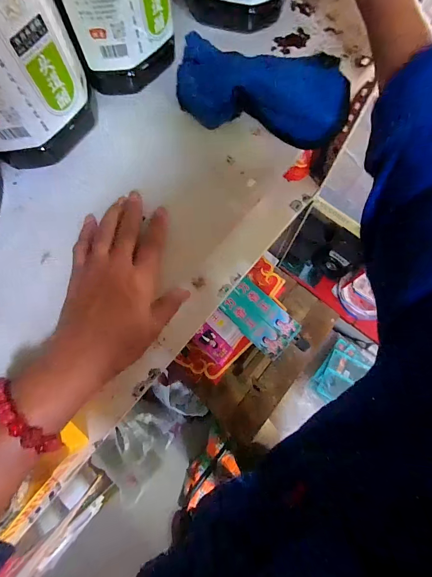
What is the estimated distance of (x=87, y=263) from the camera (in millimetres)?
257

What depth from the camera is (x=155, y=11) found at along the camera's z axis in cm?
29.0

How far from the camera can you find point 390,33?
290mm

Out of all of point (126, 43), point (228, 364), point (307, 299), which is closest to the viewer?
point (126, 43)

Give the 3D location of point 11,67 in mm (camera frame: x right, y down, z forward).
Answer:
(-157, -170, 226)

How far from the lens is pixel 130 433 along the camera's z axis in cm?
127.5

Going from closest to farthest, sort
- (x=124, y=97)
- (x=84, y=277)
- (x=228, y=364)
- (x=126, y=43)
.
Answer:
(x=84, y=277), (x=126, y=43), (x=124, y=97), (x=228, y=364)

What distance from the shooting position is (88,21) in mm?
267

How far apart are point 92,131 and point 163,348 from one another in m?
0.387

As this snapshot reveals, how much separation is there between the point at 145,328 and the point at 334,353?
3.404 ft

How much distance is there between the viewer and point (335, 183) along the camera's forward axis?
1.057 m

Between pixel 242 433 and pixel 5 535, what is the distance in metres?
0.693

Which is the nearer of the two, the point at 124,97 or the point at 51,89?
the point at 51,89

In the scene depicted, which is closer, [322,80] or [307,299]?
[322,80]

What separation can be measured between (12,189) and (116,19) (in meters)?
0.194

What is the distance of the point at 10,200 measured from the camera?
0.312 metres

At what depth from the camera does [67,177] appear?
31.0cm

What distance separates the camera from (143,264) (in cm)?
25.9

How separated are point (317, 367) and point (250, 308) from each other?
372 mm

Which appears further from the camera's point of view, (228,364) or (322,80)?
(228,364)

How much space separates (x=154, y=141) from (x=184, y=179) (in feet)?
0.191

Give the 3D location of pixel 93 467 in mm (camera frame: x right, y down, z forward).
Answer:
(-533, 777, 1284)

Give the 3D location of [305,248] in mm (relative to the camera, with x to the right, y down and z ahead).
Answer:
(377, -170, 1245)
